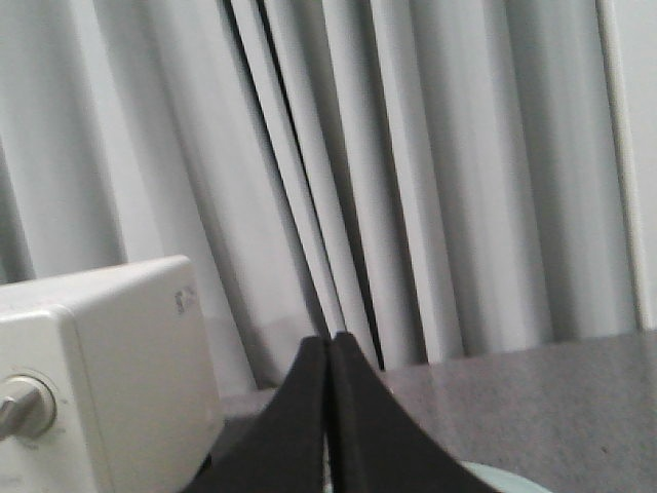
[request] From where this photo was taken, how far away is the spot at <80, 409>?
[reply] 28.4 cm
[request] From the camera's point of view, which is nearer: the spot at <139, 470> or the spot at <339, 412>?
[reply] the spot at <339, 412>
[request] Give me the direct distance from the spot at <80, 409> to the spot at <37, 366>.
[reply] 3.4 cm
[request] i need the depth for the spot at <37, 366>
[reply] 28.1 cm
[request] Distance from the spot at <549, 225> to the spot at <339, 412>?
[reply] 64.3 cm
[request] How much further from the lens than the spot at <271, 428> is the spot at <389, 190>?
[reply] 59.6 cm
[request] Estimate depth: the spot at <549, 225>.
[reply] 65.9 cm
[request] Checking: how far is the spot at <389, 190> from the spot at <271, 428>?
[reply] 60.9 cm
